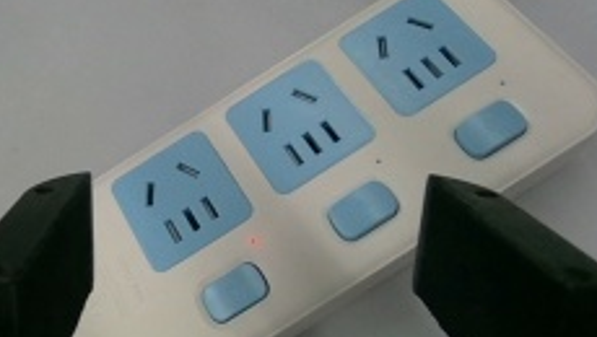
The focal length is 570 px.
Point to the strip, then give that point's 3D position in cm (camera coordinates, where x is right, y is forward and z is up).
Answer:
[325, 180], at (0.7, 16.6, -0.3)

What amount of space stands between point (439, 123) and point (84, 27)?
0.500 ft

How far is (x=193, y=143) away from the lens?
0.173 meters

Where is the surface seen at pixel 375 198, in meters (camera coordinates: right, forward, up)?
(0.020, 0.162, -0.008)

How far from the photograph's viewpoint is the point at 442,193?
9.9cm

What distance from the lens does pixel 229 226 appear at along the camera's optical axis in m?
0.163

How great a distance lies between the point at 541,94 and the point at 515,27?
0.023 m

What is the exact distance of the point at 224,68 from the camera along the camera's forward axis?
21.7 cm

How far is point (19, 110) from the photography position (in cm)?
21.9

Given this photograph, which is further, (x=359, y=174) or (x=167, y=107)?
(x=167, y=107)

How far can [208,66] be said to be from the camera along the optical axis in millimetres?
218

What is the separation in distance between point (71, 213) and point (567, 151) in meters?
0.135

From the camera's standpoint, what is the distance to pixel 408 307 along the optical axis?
0.590 ft

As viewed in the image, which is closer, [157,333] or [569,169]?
[157,333]

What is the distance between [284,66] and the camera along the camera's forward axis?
18.2 centimetres

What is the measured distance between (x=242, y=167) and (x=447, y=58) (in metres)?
0.069

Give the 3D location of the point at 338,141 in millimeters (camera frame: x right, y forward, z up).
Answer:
(11, 170, 8)

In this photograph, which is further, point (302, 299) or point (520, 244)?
point (302, 299)
